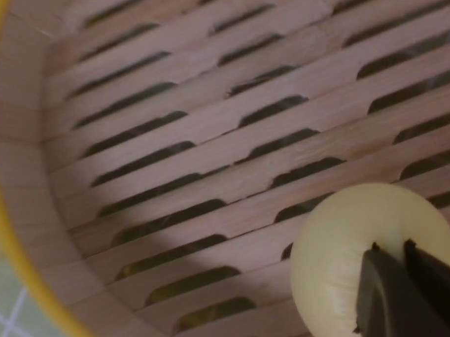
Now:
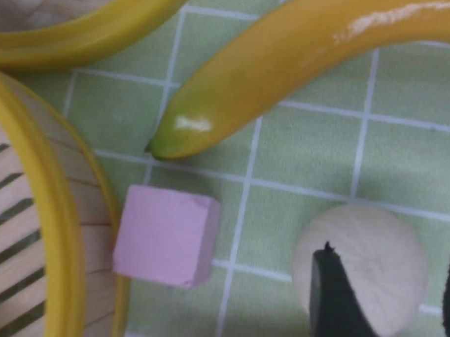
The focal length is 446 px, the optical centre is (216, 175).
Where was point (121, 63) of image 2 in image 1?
out of view
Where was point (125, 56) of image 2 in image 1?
out of view
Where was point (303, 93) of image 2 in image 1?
out of view
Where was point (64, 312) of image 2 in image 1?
out of view
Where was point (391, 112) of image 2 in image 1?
out of view
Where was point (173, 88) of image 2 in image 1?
out of view
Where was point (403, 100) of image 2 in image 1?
out of view
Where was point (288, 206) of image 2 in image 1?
out of view
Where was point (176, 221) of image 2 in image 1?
out of view
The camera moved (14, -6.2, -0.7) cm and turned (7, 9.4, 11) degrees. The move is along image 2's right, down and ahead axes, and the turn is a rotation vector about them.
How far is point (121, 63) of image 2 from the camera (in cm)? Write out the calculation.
Same point in image 1: out of view, so can't triangulate
Depth by eye ≈ 22.4 cm
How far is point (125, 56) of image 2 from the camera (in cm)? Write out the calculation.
Same point in image 1: out of view, so can't triangulate
Depth by eye ≈ 22.4 cm
